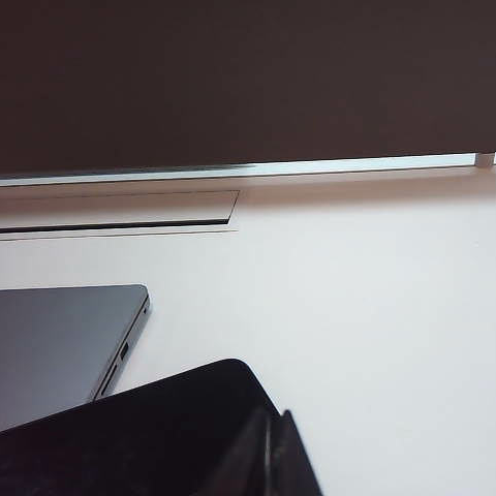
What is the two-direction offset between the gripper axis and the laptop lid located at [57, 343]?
17.5 cm left, 14.6 cm down

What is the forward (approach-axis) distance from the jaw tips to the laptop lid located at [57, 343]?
17.7 cm

